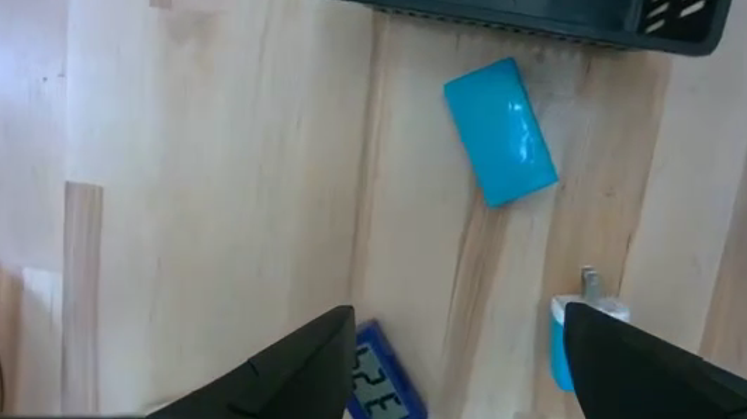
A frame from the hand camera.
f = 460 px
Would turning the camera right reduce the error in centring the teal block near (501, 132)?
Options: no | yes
yes
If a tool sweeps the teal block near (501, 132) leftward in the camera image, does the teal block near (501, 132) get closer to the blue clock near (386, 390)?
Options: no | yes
yes
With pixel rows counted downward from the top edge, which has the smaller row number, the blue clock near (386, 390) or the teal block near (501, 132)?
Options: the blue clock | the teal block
the teal block
